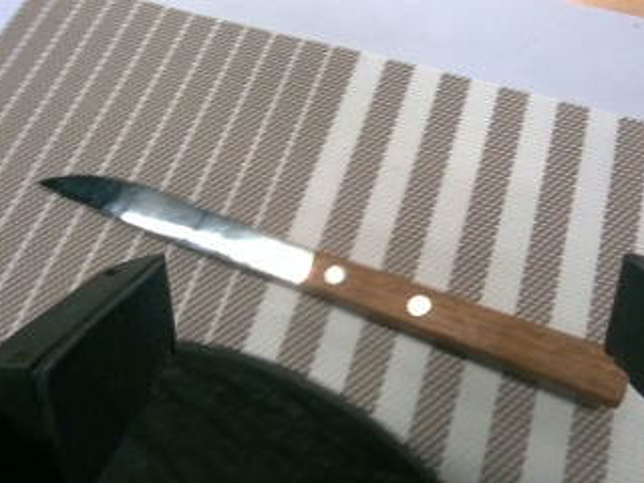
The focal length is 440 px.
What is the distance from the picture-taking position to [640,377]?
80mm

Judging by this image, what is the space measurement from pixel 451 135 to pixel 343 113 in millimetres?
42

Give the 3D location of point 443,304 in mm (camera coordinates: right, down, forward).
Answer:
(37, 19, 129)

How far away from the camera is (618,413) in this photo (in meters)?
0.124

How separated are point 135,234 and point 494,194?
0.127m

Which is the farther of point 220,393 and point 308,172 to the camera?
point 308,172

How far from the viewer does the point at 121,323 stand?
74 millimetres

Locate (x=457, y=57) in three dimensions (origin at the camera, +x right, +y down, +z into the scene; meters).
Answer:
(0.054, -0.074, 0.171)

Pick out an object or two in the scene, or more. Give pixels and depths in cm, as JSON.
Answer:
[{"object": "striped mat", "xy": [486, 151], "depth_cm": 15.6}]

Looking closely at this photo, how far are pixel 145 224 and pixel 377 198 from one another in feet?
0.269

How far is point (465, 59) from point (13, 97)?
0.599ft

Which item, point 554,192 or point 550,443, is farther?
point 554,192

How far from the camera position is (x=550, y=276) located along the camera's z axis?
139 mm

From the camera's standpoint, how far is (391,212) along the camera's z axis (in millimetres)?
151

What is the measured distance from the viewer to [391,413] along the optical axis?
5.09 inches

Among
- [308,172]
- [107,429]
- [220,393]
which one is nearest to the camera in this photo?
[107,429]

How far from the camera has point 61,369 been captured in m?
0.059

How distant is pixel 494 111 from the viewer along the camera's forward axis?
0.161 m
